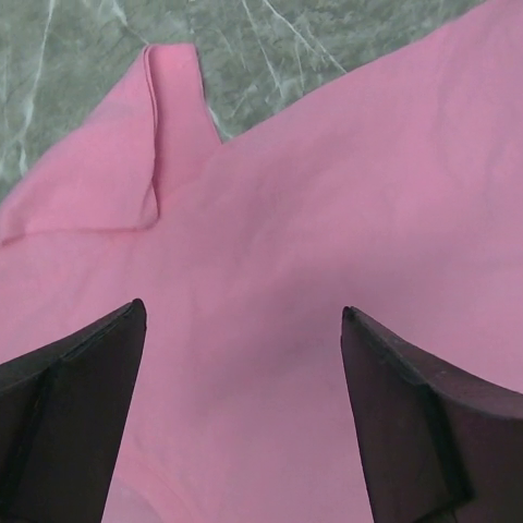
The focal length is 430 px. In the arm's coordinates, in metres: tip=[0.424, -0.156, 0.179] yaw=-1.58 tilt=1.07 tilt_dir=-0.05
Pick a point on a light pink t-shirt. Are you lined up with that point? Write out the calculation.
Light pink t-shirt: pixel (428, 193)
Where the gripper would land if lowered vertically: (236, 330)
Offset right in the image ≈ 0.147 m
Offset up in the image ≈ 0.106 m
Image right, in the arm's axes = (cos(yaw), sin(yaw)) = (cos(-1.58), sin(-1.58)) = (-0.009, -1.000)
Image up, in the arm's axes = (-sin(yaw), cos(yaw)) = (1.000, -0.009)
Move = offset right × image right + offset up × image up = 0.147 × (-0.009, -1.000) + 0.106 × (1.000, -0.009) = (0.105, -0.148) m
Target = tip + move = (0.424, -0.156) + (0.105, -0.148) = (0.529, -0.304) m
Length of the move = √(0.105² + (-0.148)²) = 0.181 m
Lined up (within 0.02 m)? 0.181 ≥ 0.02, so no
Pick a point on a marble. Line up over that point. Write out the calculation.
Marble: pixel (10, 73)
Where the gripper would land if lowered vertically: (236, 330)
Offset right in the image ≈ -0.178 m
Offset up in the image ≈ 0.191 m
Image right, in the arm's axes = (cos(yaw), sin(yaw)) = (cos(-1.58), sin(-1.58)) = (-0.009, -1.000)
Image up, in the arm's axes = (-sin(yaw), cos(yaw)) = (1.000, -0.009)
Move = offset right × image right + offset up × image up = -0.178 × (-0.009, -1.000) + 0.191 × (1.000, -0.009) = (0.193, 0.176) m
Target = tip + move = (0.424, -0.156) + (0.193, 0.176) = (0.617, 0.020) m
Length of the move = √(0.193² + 0.176²) = 0.261 m
Lined up before moving (within 0.02 m)? 0.261 ≥ 0.02, so no
